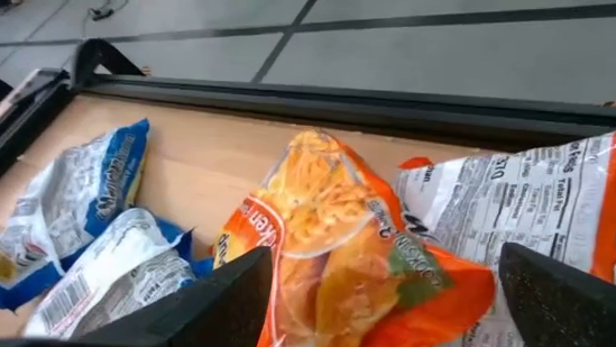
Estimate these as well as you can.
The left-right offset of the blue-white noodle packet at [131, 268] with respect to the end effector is 14 cm to the left.
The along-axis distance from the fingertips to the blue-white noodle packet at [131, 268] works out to 9 cm.
